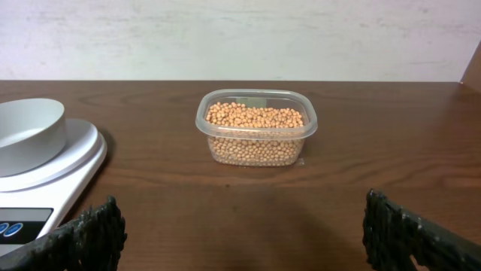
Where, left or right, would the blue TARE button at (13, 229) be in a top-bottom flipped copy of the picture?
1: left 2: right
1
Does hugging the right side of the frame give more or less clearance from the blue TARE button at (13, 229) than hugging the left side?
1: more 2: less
1
